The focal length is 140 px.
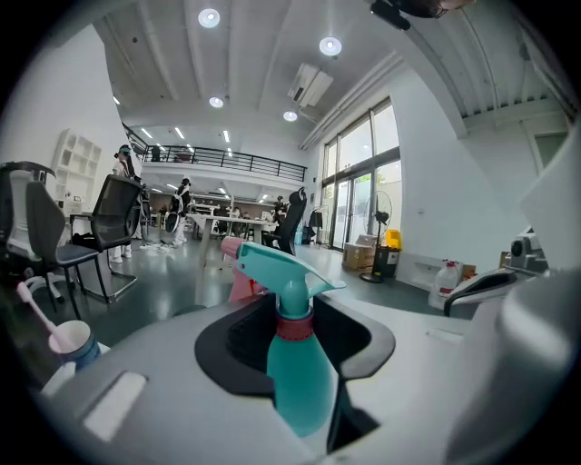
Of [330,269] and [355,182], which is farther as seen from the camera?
[355,182]

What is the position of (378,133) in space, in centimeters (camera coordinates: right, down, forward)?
(234.4, -270.2, 297.4)

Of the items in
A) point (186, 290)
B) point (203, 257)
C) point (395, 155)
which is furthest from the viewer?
point (395, 155)

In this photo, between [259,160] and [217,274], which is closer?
[217,274]

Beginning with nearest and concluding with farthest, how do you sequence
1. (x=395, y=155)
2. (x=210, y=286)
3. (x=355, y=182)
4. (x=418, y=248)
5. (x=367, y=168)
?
(x=210, y=286)
(x=418, y=248)
(x=395, y=155)
(x=367, y=168)
(x=355, y=182)

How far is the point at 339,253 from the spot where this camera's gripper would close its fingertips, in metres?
4.289

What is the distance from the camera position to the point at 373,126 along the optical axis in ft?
9.988

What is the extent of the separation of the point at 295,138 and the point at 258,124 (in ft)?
5.901

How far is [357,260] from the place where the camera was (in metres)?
2.543

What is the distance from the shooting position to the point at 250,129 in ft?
16.608

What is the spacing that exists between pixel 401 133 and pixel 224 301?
4.057 metres

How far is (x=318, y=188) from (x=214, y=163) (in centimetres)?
442.9

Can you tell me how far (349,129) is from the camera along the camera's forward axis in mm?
4014

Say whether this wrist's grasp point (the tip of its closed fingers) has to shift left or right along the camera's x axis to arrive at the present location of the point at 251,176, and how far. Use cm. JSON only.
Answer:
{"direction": "left", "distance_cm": 164.5}

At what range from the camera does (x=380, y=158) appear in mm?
2885

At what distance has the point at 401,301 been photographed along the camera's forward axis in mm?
1349

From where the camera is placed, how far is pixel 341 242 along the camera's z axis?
13.893ft

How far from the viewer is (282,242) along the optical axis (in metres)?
1.378

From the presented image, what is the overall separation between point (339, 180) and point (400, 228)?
2.773m

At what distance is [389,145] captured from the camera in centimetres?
266.7

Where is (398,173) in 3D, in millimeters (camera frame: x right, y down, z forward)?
(2370, -1308, 2540)

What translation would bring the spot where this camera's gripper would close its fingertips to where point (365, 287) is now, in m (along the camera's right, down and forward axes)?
(1.021, 0.753, 1.643)

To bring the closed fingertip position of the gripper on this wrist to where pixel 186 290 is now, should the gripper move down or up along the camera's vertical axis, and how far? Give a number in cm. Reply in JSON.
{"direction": "down", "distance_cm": 52.6}

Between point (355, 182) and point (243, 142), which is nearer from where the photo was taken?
point (355, 182)

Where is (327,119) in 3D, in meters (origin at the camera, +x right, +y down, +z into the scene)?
(1.185, -3.865, 3.943)

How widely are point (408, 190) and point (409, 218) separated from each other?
541 mm

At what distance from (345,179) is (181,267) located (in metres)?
4.708
